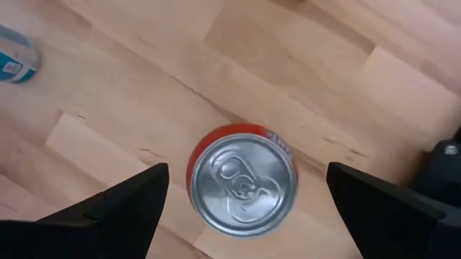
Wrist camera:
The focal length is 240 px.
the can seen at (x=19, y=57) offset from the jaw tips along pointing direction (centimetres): 13
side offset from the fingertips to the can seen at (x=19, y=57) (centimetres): left by 21
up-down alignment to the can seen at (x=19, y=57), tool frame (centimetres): up by 4
